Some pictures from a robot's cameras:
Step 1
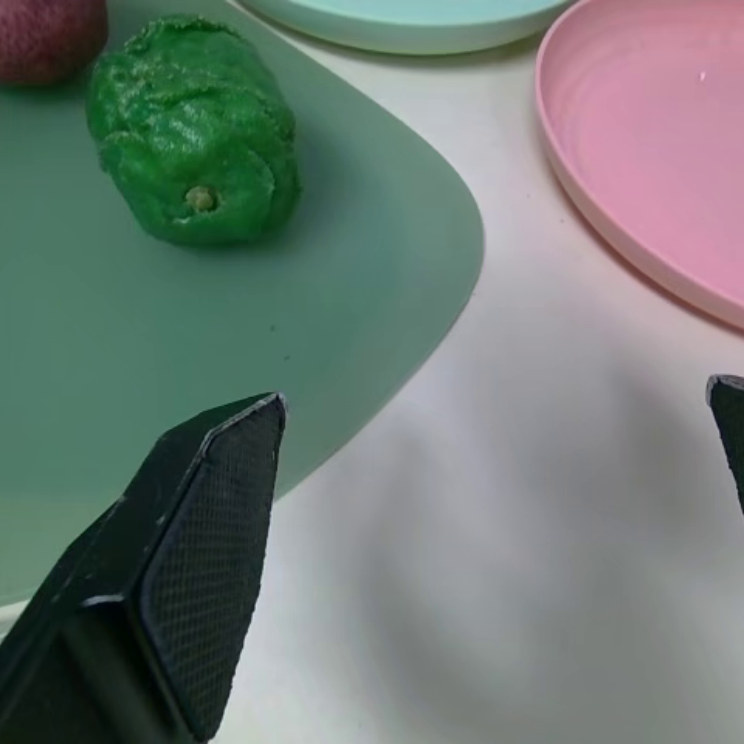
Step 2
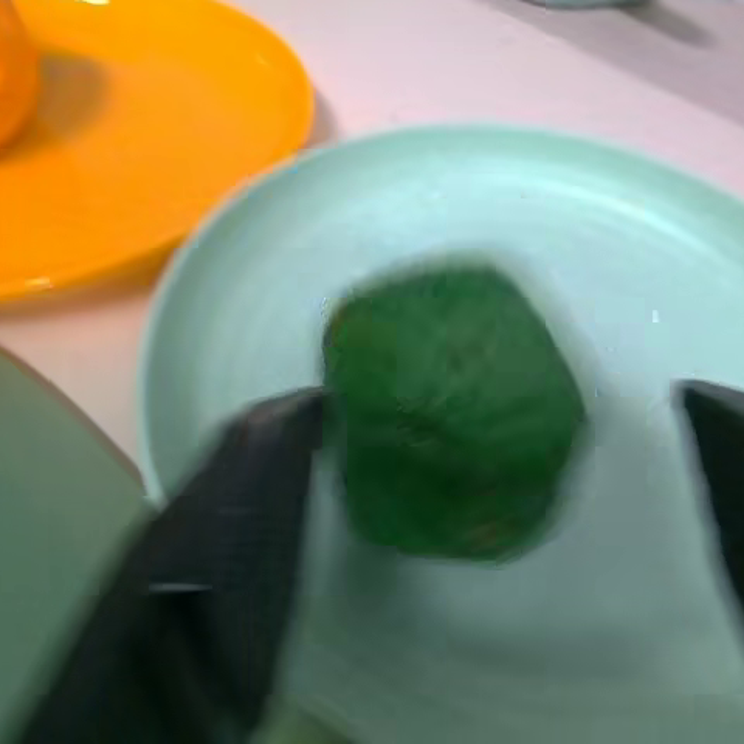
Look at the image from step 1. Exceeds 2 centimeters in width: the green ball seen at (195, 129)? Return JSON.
{"answer": true}
